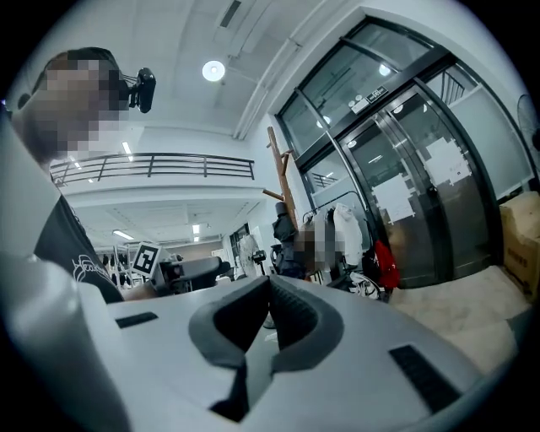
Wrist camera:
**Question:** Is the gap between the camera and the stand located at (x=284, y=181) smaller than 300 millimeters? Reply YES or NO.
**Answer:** NO

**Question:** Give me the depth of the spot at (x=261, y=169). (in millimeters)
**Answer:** The camera is 3130 millimeters from the spot at (x=261, y=169).

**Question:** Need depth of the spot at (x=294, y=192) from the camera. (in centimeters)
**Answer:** It's about 228.9 centimeters away.

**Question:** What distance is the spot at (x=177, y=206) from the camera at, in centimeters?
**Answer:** 248.8 centimeters or so.

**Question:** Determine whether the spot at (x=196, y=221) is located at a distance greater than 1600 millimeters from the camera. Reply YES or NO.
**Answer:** YES

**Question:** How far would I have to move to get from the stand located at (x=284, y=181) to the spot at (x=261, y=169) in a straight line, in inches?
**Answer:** My estimate is 111.5 inches.

